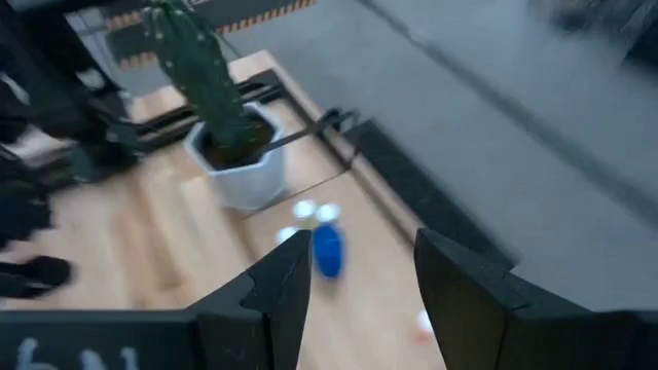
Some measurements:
### If a gradient fades the image to black at its bottom edge, which of the cactus or the white cap @ (327, 214) would be dimmed more?
A) the white cap
B) the cactus
A) the white cap

### To push the white cap @ (327, 214) away from the cactus, which side of the white cap @ (327, 214) does my hand go on, left or right, from the camera's view?
A) right
B) left
B) left

### Counting objects from the left edge of the photo, would the white cap @ (327, 214) be counted before the cactus?
A) yes
B) no
B) no

